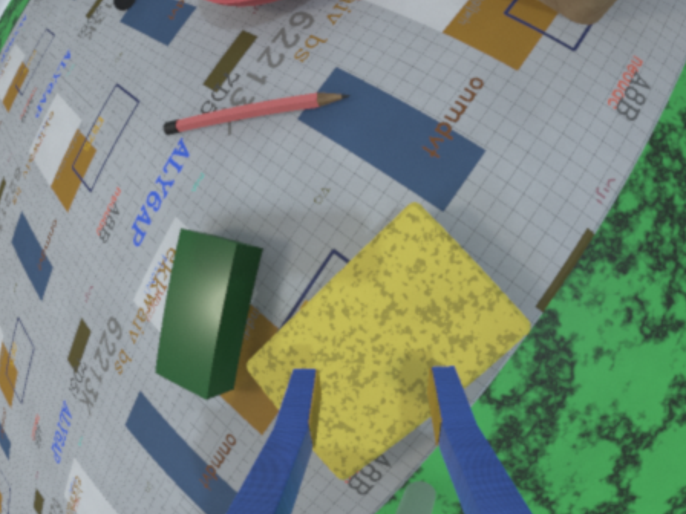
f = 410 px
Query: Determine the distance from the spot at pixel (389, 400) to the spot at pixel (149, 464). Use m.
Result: 0.180 meters.
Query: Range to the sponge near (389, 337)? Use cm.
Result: 15.0 centimeters.
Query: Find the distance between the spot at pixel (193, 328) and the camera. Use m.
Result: 0.182 meters.
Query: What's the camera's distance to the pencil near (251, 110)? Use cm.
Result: 19.9 centimeters.
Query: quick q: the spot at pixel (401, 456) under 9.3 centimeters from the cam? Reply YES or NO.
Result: NO.
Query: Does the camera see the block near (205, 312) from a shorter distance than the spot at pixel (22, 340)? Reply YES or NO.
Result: YES.
